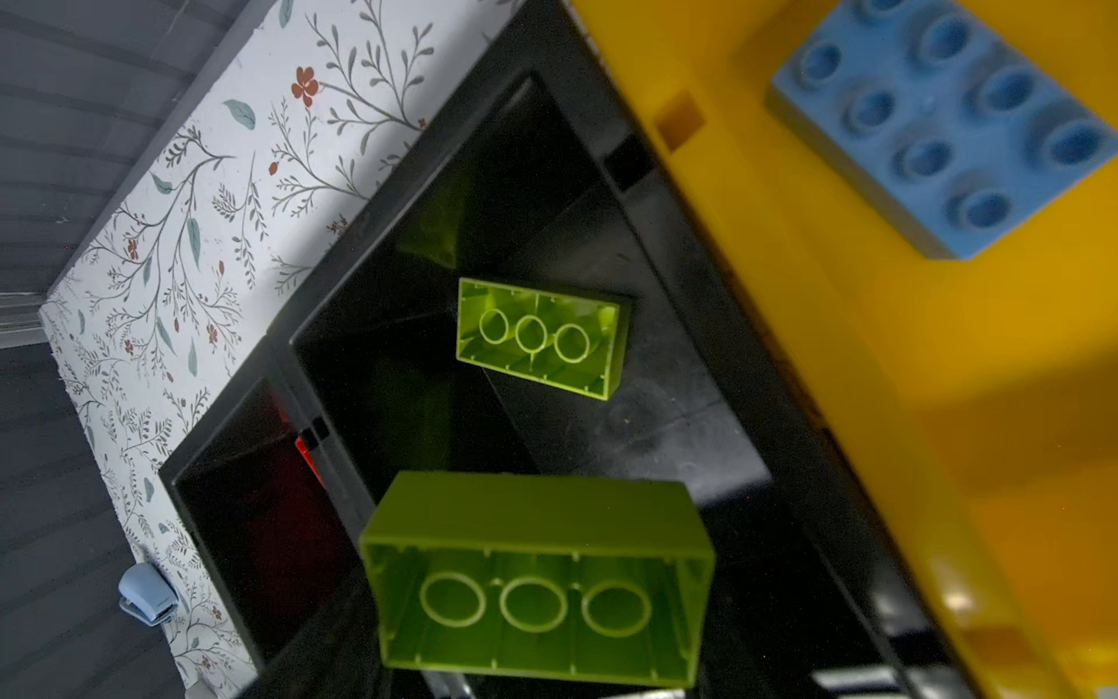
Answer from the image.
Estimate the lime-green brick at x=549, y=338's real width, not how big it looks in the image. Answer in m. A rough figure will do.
Around 0.03 m, I'd say.
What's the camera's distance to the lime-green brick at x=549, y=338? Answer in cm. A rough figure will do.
It's about 14 cm away.
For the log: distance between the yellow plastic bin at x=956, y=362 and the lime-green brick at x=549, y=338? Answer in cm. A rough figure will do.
Roughly 12 cm.
